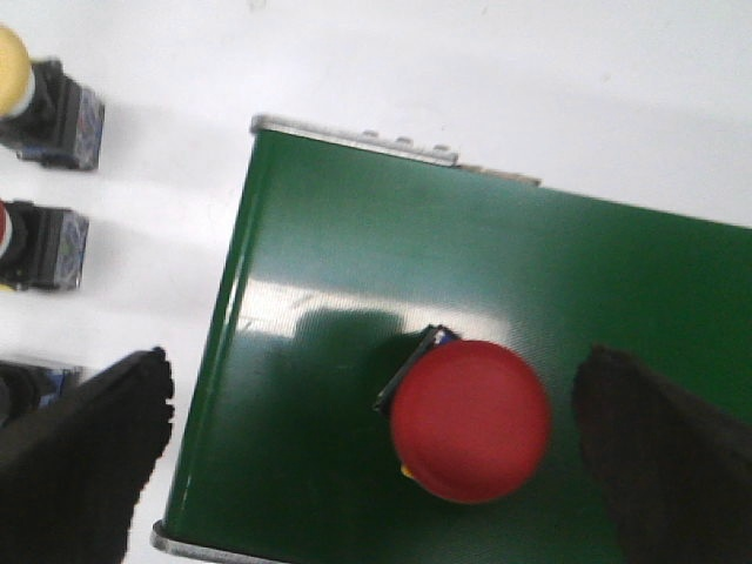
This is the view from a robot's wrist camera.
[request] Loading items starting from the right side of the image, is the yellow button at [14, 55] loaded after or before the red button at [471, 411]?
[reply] after
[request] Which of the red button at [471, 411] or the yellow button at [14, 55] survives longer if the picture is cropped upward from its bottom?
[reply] the yellow button
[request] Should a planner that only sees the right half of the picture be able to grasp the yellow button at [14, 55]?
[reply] no
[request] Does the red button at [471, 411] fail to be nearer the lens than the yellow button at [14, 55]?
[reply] no
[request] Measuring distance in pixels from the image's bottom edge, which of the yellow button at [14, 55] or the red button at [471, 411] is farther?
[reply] the yellow button
